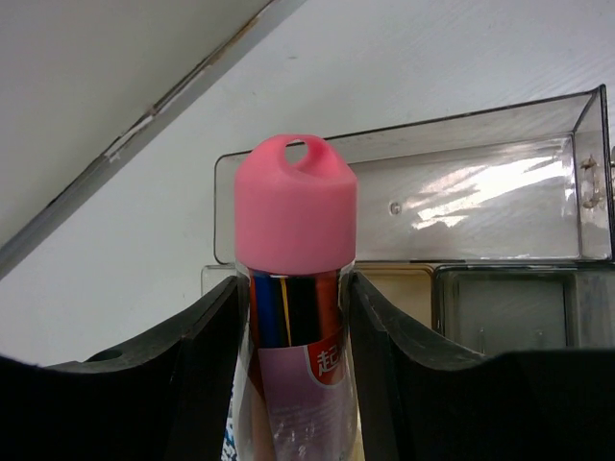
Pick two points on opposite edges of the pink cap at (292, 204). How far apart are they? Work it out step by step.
Physical span ≈ 3.8 cm
Endpoints: (234, 204), (356, 204)
Span in the image = 356 - 234 = 122 px
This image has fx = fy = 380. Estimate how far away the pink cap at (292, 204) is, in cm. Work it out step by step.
Distance from the camera = focal length · physical span / span in the image = 380 · 3.8 / 122 = 11.8 cm
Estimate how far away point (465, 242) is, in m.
0.247
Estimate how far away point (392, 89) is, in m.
0.277
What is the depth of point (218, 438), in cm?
10.5
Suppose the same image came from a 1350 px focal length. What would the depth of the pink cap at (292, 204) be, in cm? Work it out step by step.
Distance from the camera = focal length · physical span / span in the image = 1350 · 3.8 / 122 = 42.0 cm
